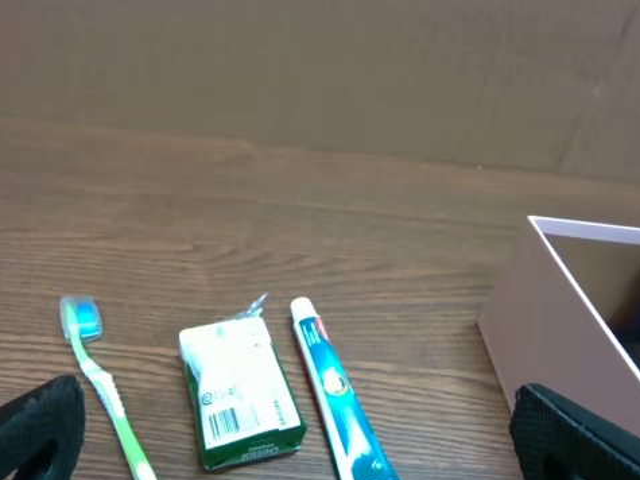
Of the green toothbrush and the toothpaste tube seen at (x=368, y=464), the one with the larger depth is the green toothbrush.
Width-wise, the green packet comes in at 0.053m.
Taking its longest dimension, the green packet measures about 0.086m.
